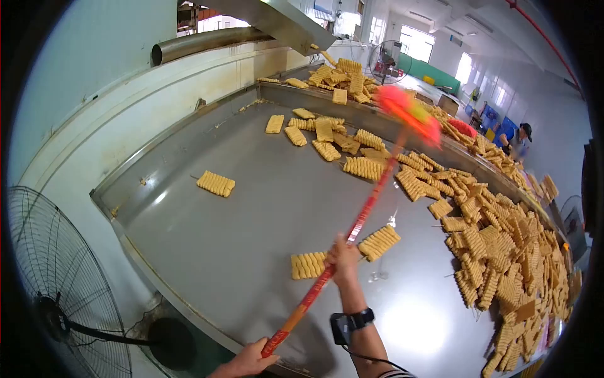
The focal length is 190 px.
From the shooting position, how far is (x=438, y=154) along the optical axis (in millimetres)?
958

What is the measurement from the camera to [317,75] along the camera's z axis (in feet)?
3.533

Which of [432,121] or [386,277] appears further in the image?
[432,121]

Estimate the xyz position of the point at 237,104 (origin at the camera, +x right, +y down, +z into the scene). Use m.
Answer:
(-0.400, -0.516, 1.061)

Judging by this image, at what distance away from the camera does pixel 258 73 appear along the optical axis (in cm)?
114.2

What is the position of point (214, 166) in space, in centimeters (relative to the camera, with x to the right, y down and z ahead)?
(-49.9, -13.0, 100.8)

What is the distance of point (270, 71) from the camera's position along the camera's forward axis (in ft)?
3.962

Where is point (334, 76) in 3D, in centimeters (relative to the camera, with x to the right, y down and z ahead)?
(19.8, -69.4, 104.0)

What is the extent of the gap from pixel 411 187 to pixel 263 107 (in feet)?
3.314

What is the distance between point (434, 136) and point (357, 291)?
669mm

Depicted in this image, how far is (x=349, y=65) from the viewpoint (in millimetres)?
1018

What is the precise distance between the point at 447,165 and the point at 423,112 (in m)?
0.483

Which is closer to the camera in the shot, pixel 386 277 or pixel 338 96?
pixel 386 277

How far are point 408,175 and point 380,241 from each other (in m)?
0.386

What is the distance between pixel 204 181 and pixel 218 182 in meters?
0.066

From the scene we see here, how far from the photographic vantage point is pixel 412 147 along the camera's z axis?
3.297ft

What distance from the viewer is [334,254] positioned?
0.373 metres

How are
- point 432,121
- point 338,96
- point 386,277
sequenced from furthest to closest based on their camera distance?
1. point 338,96
2. point 432,121
3. point 386,277

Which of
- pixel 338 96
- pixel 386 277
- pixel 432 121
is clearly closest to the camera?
pixel 386 277

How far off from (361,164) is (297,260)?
49.1 cm

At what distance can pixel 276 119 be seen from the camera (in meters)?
1.011

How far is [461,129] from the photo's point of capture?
1.067 metres
